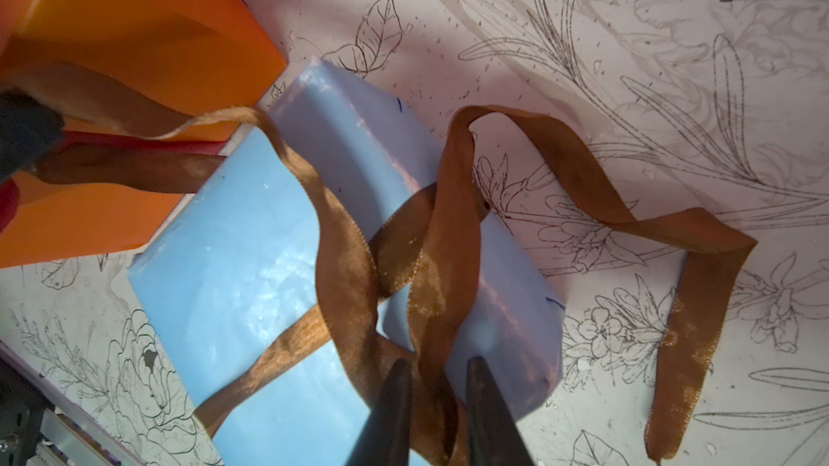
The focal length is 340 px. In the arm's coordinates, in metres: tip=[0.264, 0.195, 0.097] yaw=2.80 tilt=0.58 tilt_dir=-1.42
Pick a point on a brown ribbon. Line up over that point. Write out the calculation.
Brown ribbon: pixel (88, 96)
Spot straight below the gripper: (440, 377)
Error right in the picture ≈ -0.111 m
Error up in the picture ≈ 0.077 m
Picture right, in the arm's axes = (cos(yaw), sin(yaw)) = (cos(2.80), sin(2.80)) = (-0.942, 0.335)
Picture up, in the arm's axes = (-sin(yaw), cos(yaw)) = (-0.335, -0.942)
Move = error right × picture right + error up × picture up = -0.111 × (-0.942, 0.335) + 0.077 × (-0.335, -0.942) = (0.079, -0.110) m
Goal = tip + move = (0.264, 0.195) + (0.079, -0.110) = (0.343, 0.085) m
Length of the move = √(0.079² + (-0.110)²) = 0.135 m
Lined up to begin with (within 0.02 m)? 0.135 ≥ 0.02, so no
